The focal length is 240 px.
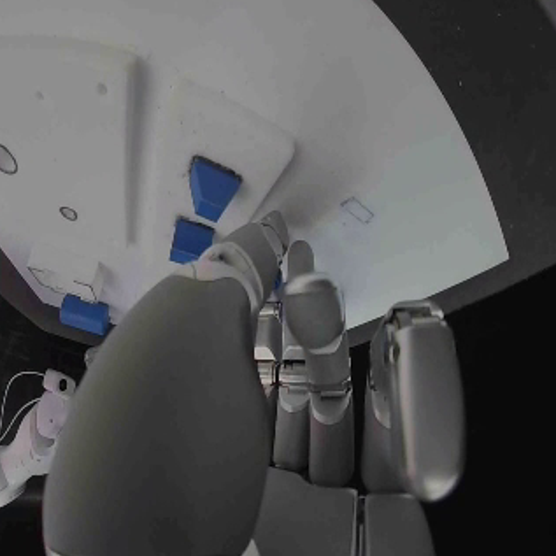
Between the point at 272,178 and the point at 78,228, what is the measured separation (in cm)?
13.2

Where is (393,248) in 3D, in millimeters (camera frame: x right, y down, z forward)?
(76, -17, 150)

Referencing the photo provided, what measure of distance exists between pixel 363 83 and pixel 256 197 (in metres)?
0.062

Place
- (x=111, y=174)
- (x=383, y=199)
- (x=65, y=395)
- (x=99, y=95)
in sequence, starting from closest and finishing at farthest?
1. (x=99, y=95)
2. (x=111, y=174)
3. (x=383, y=199)
4. (x=65, y=395)

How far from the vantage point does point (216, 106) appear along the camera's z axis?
0.081 metres

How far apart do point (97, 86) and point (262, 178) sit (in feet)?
0.245

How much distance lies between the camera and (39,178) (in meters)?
0.087

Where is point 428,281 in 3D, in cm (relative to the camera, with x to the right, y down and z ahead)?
(12.1, -0.2, 17.5)

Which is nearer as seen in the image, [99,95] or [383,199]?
[99,95]

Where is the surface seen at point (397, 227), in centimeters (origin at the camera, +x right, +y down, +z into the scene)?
(7.1, -2.6, 13.6)

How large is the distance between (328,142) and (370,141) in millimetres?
19

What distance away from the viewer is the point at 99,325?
0.225m

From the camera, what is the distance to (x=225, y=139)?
0.295ft

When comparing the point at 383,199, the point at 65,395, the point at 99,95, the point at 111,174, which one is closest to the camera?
the point at 99,95

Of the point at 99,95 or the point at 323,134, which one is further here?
the point at 323,134

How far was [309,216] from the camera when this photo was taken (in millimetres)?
135

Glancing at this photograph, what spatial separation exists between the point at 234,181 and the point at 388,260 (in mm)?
114

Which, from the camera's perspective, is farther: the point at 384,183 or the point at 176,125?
the point at 384,183

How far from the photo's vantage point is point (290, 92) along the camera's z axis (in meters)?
0.084

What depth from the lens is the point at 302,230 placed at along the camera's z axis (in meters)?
0.143

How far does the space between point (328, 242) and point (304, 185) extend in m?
0.042

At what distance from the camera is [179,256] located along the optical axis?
0.121 meters

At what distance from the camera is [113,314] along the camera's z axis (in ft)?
0.879
